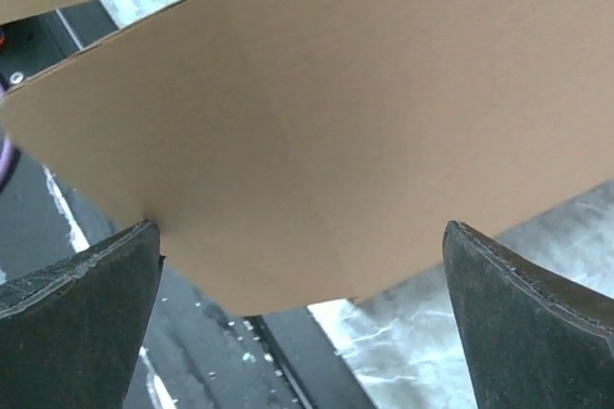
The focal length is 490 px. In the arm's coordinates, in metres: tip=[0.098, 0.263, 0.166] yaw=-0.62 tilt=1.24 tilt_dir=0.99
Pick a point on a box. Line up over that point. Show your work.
Box: pixel (417, 50)
Where the gripper would land: (348, 297)
Offset right in the image ≈ 0.037 m
Offset up in the image ≈ 0.043 m
Image right, in the arm's axes = (cos(yaw), sin(yaw)) = (cos(-0.62), sin(-0.62)) = (0.814, -0.581)
Image up, in the arm's axes = (-sin(yaw), cos(yaw)) = (0.581, 0.814)
Move = offset right × image right + offset up × image up = 0.037 × (0.814, -0.581) + 0.043 × (0.581, 0.814) = (0.055, 0.014) m
New position = tip + move = (0.098, 0.263) + (0.055, 0.014) = (0.153, 0.277) m
Distance to move = √(0.055² + 0.014²) = 0.057 m
Lined up before moving (within 0.02 m)? 0.057 ≥ 0.02, so no
